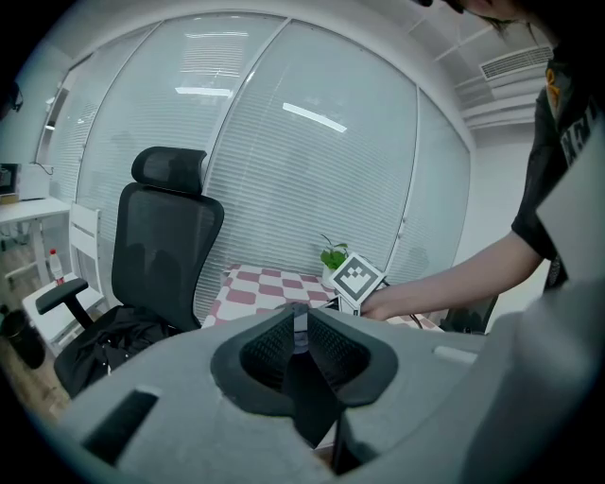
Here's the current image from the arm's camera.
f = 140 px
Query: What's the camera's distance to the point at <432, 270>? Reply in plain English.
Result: The image puts the point at <432, 270> at a depth of 0.986 m.
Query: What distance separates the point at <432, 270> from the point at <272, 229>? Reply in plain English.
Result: The point at <272, 229> lies at a distance from the point at <432, 270> of about 1.366 m.
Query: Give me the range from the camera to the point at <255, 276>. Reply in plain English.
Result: The point at <255, 276> has a depth from the camera of 0.542 m.
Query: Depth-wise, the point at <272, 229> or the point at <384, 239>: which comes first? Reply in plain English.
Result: Between the point at <272, 229> and the point at <384, 239>, the lens is nearest to the point at <272, 229>.
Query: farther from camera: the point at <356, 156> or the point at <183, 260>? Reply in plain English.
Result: Between the point at <356, 156> and the point at <183, 260>, the more distant from the lens is the point at <356, 156>.
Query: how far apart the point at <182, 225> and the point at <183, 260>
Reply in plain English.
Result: The point at <182, 225> and the point at <183, 260> are 0.128 m apart.
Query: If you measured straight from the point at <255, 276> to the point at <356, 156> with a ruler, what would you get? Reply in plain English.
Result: Straight-line distance, the point at <255, 276> to the point at <356, 156>: 0.761 m.
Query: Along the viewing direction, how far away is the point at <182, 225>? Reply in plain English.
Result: From where the picture was taken, the point at <182, 225> is about 0.431 m away.
